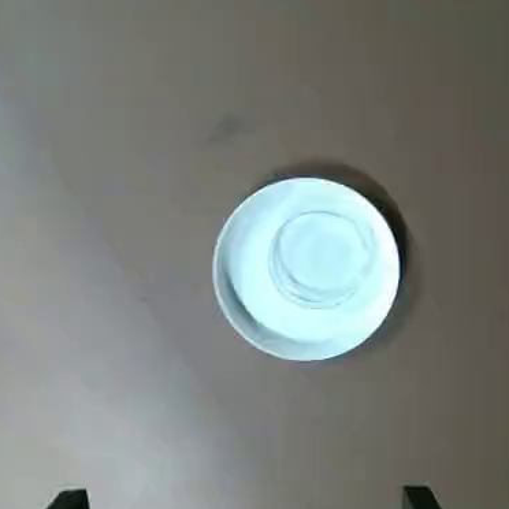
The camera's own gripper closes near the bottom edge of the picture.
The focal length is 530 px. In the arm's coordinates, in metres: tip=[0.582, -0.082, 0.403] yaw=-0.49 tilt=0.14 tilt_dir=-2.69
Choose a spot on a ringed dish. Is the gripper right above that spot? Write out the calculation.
Ringed dish: at (308, 267)
Going straight down, the gripper lands at: (303, 273)
Gap right in the picture ~ 0.005 m
Gap up in the picture ~ 0.006 m
Picture right, in the arm's axes = (cos(yaw), sin(yaw)) = (cos(-0.49), sin(-0.49)) = (0.882, -0.471)
Picture up, in the arm's axes = (-sin(yaw), cos(yaw)) = (0.471, 0.882)
Move = gap right * picture right + gap up * picture up = 0.005 * (0.882, -0.471) + 0.006 * (0.471, 0.882) = (0.007, 0.003) m
Goal = tip + move = (0.582, -0.082) + (0.007, 0.003) = (0.589, -0.079) m
Distance to move = sqrt(0.007**2 + 0.003**2) = 0.008 m
Lined up (within 0.02 m)? 0.008 < 0.02, so yes
